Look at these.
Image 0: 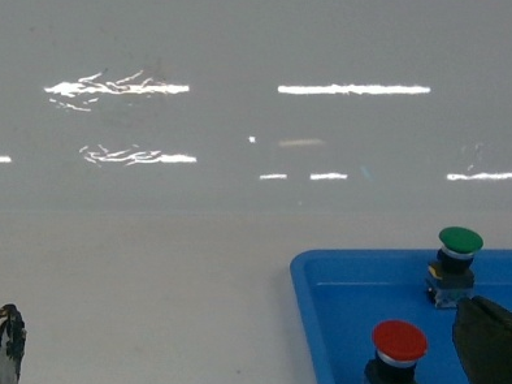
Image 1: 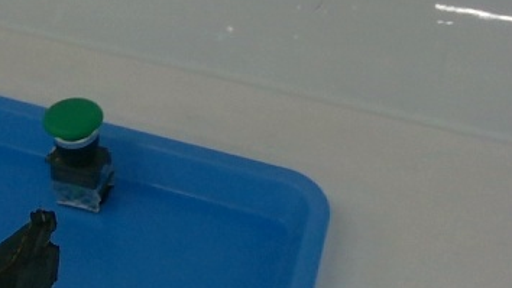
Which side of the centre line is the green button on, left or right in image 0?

right

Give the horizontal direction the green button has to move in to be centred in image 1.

right

